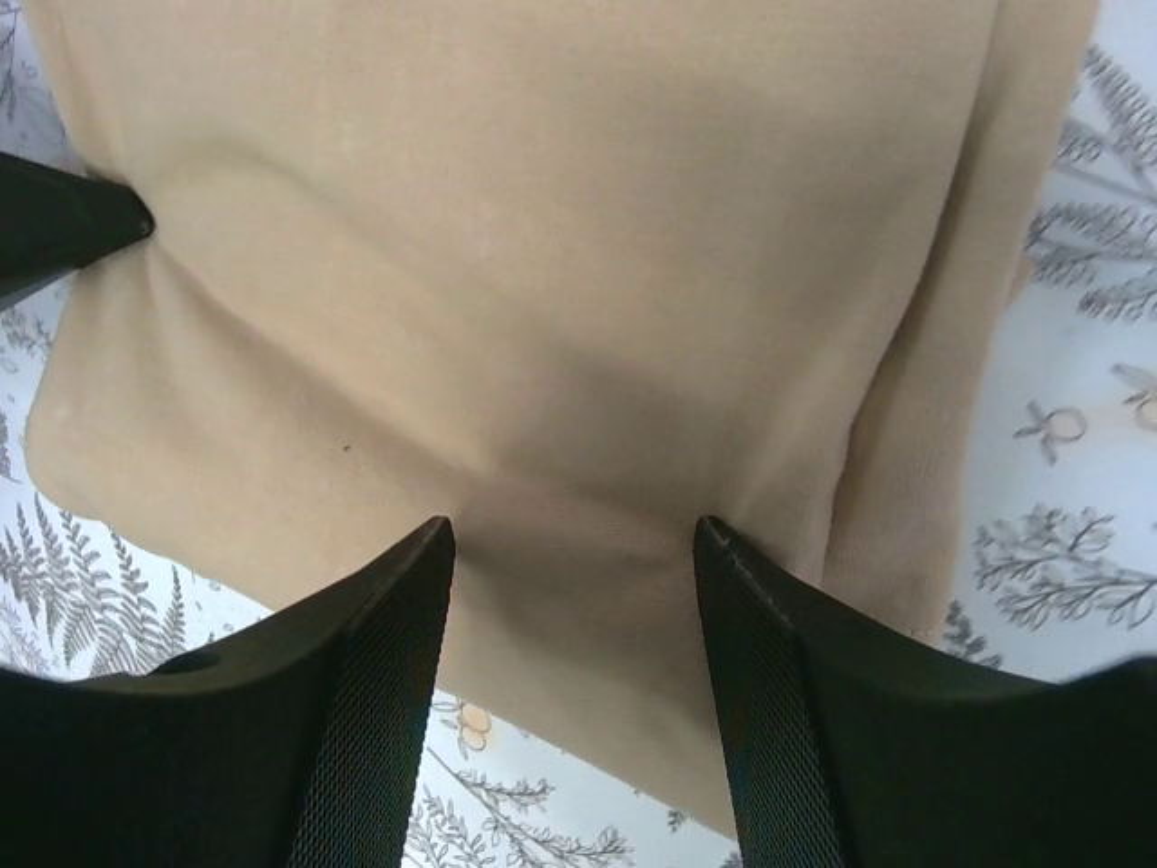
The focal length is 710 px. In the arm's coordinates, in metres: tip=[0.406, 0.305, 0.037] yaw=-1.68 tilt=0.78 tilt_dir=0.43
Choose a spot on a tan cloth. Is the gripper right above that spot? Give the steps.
Tan cloth: pixel (572, 279)
Where the gripper would land: (598, 516)
Error right in the picture ≈ -0.005 m
Error up in the picture ≈ 0.052 m
Picture right, in the arm's axes = (cos(yaw), sin(yaw)) = (cos(-1.68), sin(-1.68)) = (-0.109, -0.994)
Picture up, in the arm's axes = (-sin(yaw), cos(yaw)) = (0.994, -0.109)
Move = error right × picture right + error up × picture up = -0.005 × (-0.109, -0.994) + 0.052 × (0.994, -0.109) = (0.052, -0.001) m
Target = tip + move = (0.406, 0.305) + (0.052, -0.001) = (0.458, 0.304) m
Length of the move = √(0.052² + (-0.001)²) = 0.052 m
Lined up (within 0.02 m)? 0.052 ≥ 0.02, so no
